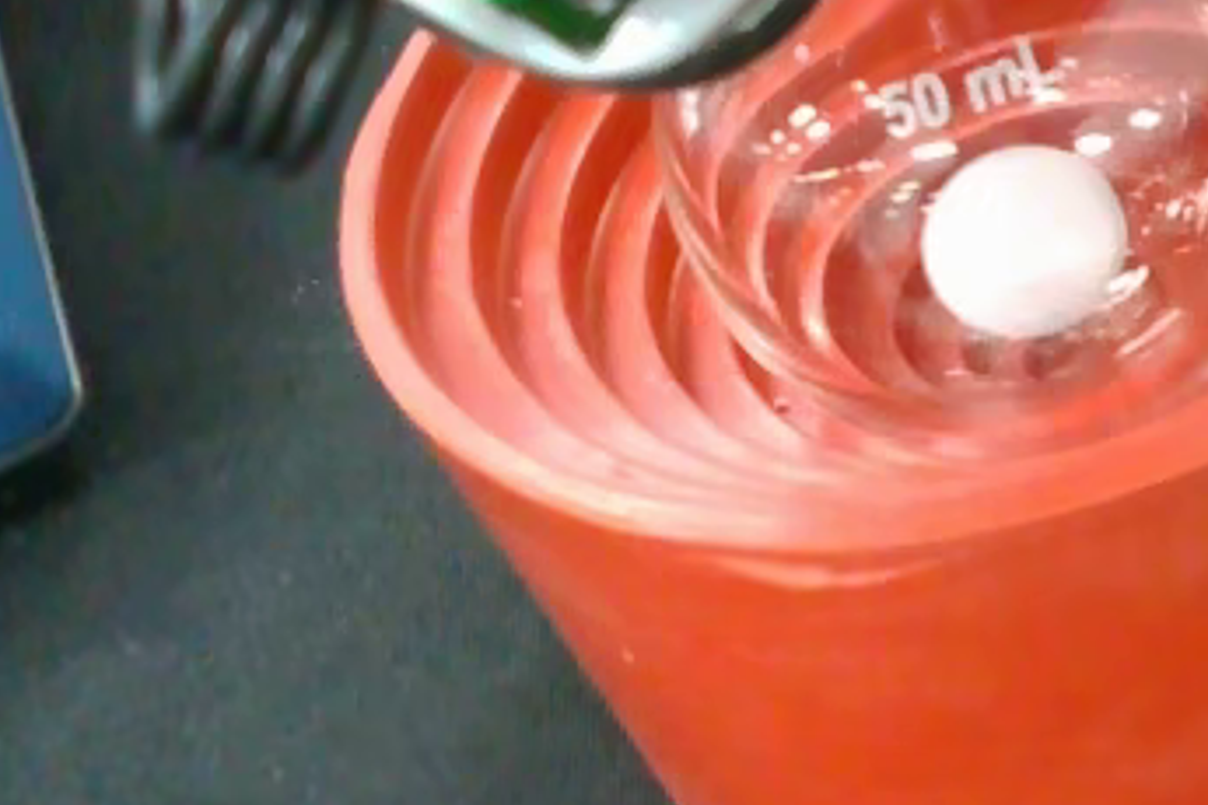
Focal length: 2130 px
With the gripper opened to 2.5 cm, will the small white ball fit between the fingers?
Yes.

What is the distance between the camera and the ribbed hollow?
About 12.3 cm from the camera.

